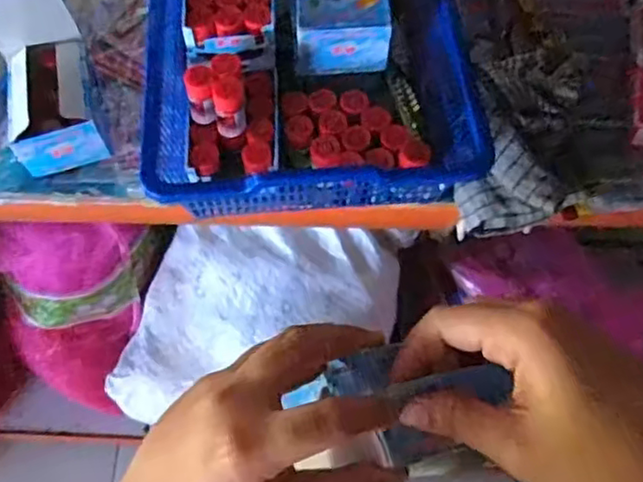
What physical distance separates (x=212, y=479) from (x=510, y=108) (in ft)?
1.27

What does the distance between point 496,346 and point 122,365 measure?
850 mm

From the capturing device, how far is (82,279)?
0.92 metres

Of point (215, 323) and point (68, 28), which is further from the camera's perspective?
point (215, 323)

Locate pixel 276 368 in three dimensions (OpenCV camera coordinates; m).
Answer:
(-0.020, 0.055, 0.278)

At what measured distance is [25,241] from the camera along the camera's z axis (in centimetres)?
82.4

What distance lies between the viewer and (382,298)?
3.255 ft

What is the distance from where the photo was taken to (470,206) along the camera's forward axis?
0.55 m

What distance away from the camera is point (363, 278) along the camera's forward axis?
0.95 m

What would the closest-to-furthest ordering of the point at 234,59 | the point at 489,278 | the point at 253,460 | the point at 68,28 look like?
the point at 253,460, the point at 234,59, the point at 68,28, the point at 489,278

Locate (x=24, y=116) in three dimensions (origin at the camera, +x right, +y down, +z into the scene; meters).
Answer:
(-0.255, -0.107, 0.518)

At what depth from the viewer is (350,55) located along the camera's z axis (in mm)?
527

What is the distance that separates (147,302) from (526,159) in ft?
2.31

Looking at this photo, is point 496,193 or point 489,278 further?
point 489,278

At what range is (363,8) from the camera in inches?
20.08

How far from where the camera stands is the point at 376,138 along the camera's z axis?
52.5 centimetres

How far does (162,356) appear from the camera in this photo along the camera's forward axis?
38.35 inches

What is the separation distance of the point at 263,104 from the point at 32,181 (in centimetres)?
22.4

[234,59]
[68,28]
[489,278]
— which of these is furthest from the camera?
[489,278]

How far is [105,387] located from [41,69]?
641 millimetres

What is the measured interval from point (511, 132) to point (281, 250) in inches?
18.23

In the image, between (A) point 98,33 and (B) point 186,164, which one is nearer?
(B) point 186,164

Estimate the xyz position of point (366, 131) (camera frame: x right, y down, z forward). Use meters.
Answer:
(0.037, -0.092, 0.528)
